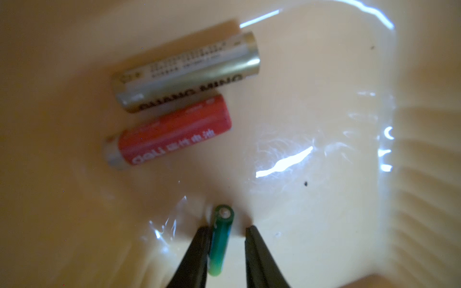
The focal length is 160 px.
<question>How much space is there between your fingertips and the green battery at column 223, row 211? Measure in mm. Leave out the unit.</question>
<answer>17</answer>
